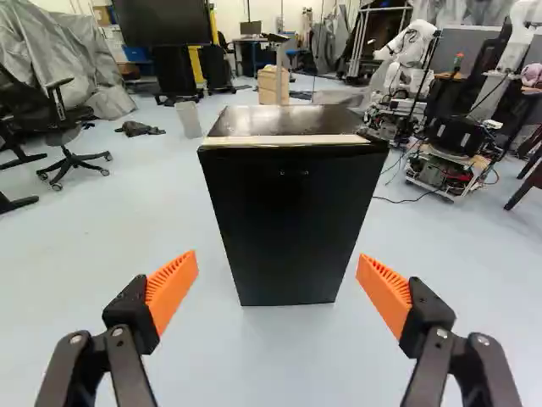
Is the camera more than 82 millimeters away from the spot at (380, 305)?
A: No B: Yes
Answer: B: Yes
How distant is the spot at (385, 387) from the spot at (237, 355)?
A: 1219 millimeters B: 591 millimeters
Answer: B: 591 millimeters
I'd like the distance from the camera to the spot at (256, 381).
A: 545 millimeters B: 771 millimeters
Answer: B: 771 millimeters
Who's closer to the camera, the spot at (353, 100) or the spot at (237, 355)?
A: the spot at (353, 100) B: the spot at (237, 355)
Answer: B: the spot at (237, 355)
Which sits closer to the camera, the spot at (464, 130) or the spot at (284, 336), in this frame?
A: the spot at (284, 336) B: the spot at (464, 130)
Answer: A: the spot at (284, 336)
